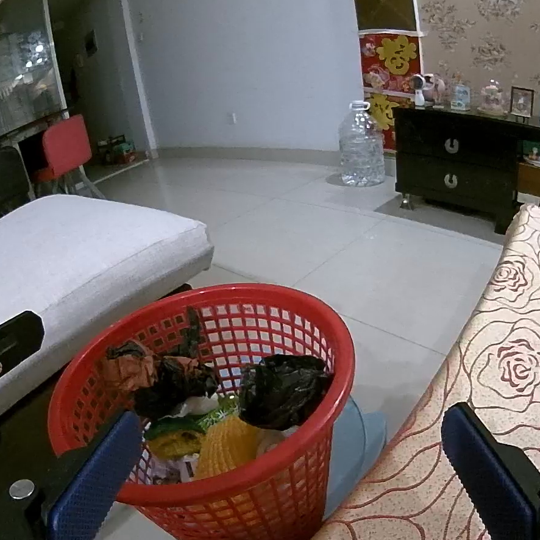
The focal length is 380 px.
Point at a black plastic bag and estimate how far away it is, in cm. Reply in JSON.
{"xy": [283, 389], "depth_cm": 21.6}
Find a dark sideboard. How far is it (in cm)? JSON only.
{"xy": [462, 160], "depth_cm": 122.7}
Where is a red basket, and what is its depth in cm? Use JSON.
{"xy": [252, 515], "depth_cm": 18.9}
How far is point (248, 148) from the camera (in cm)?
255.4
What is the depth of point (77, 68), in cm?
352.2
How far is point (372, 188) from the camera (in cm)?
176.3
